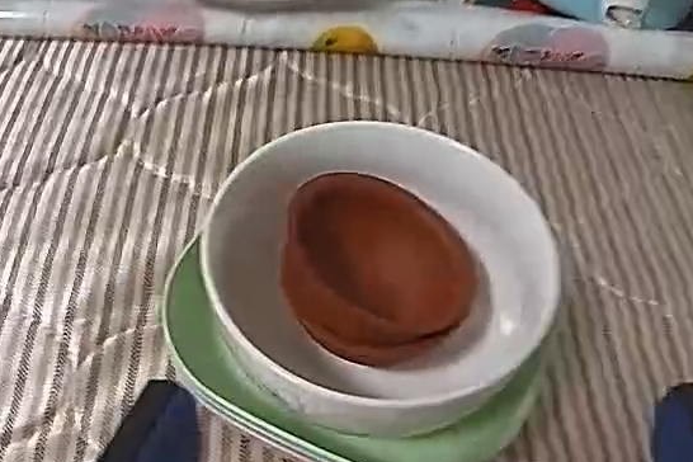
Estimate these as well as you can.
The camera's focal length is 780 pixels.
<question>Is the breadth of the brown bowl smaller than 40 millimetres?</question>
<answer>no</answer>
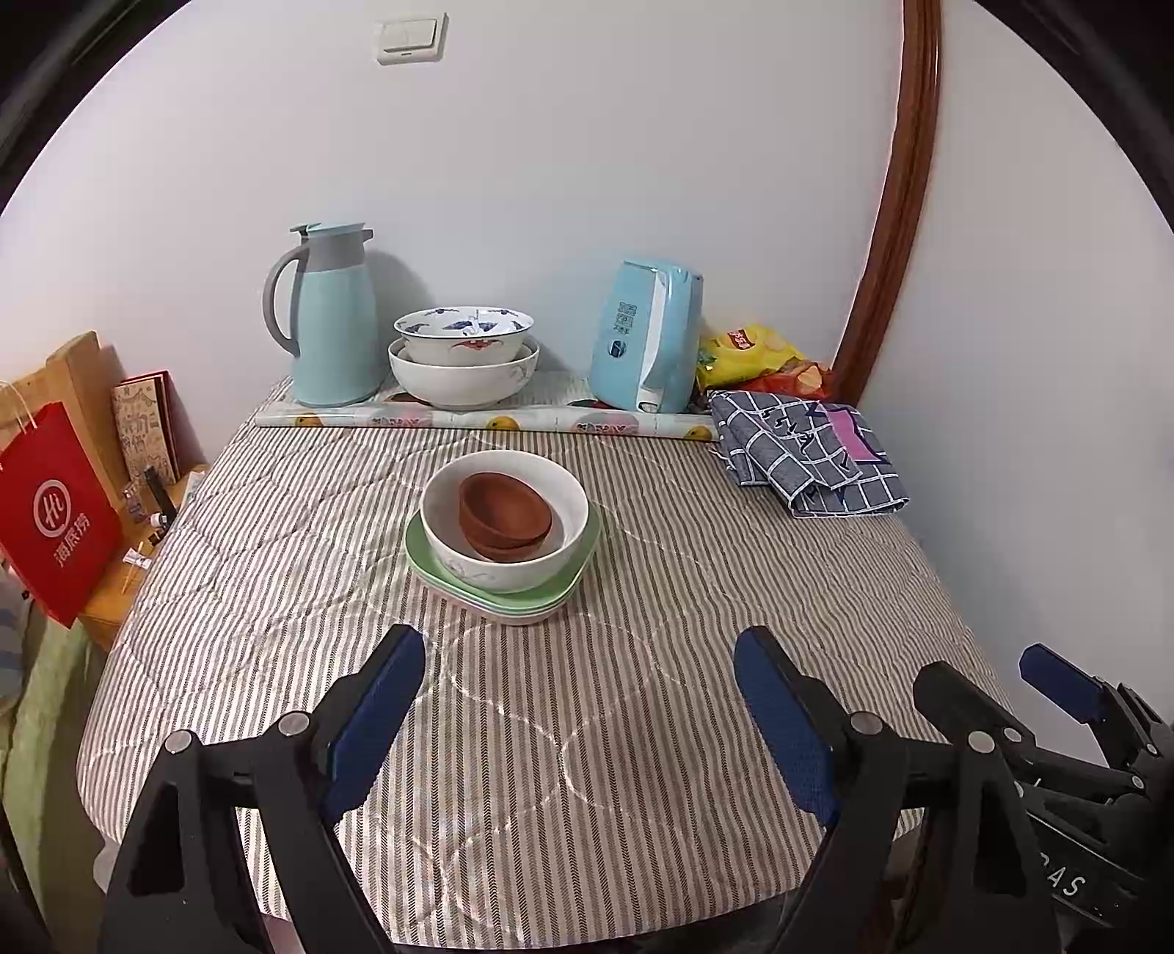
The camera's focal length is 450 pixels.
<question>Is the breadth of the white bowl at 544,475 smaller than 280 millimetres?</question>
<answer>yes</answer>
